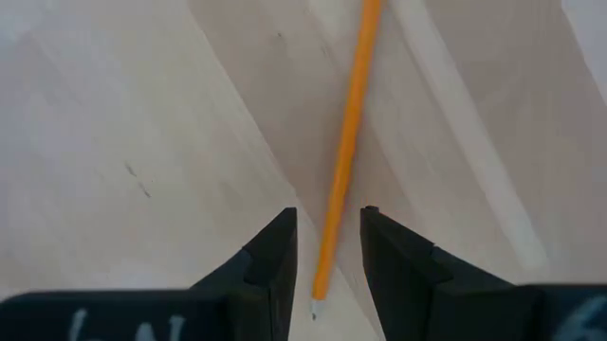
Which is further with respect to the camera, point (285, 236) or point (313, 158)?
point (313, 158)

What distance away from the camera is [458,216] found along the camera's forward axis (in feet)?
0.501

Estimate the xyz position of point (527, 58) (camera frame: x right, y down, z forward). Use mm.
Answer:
(100, -50, 136)

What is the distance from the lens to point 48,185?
17.8cm

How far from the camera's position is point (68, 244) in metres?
0.184

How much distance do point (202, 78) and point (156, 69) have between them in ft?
0.082

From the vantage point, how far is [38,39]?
163 millimetres

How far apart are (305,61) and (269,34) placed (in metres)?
0.022

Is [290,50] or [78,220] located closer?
[290,50]

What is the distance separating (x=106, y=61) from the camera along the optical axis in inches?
6.31

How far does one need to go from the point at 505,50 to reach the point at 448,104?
3.3cm

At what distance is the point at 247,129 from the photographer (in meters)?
0.158

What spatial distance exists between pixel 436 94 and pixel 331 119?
51 millimetres

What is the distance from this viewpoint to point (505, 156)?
0.145 metres

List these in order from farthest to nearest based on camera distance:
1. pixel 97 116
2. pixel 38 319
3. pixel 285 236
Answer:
pixel 97 116, pixel 285 236, pixel 38 319

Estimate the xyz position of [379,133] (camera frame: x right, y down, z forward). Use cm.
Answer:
(3.6, -1.8, 15.0)

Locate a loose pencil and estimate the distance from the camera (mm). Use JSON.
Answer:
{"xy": [346, 152], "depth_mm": 151}

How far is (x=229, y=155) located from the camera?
0.530 feet
